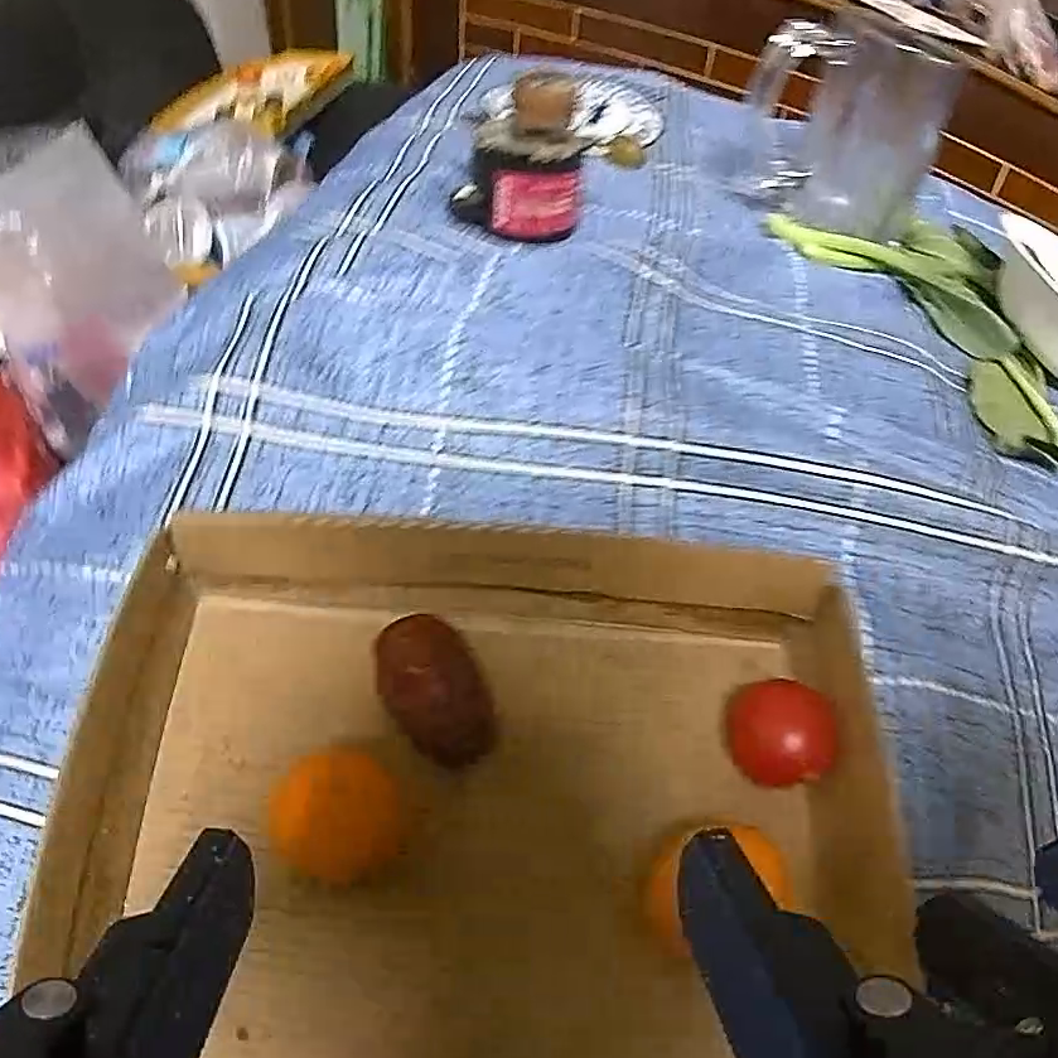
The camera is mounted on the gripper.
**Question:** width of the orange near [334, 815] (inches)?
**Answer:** About 1.4 inches.

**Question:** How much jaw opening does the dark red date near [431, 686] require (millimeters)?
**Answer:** Somewhere near 29 millimeters.

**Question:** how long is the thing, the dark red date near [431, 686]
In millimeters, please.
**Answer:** Around 45 millimeters long.

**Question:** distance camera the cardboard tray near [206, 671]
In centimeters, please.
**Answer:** Somewhere near 22.7 centimeters.

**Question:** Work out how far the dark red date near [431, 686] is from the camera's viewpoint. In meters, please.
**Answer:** Looks like 0.203 meters.

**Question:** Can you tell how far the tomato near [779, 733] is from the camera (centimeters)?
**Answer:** About 20.0 centimeters from the camera.

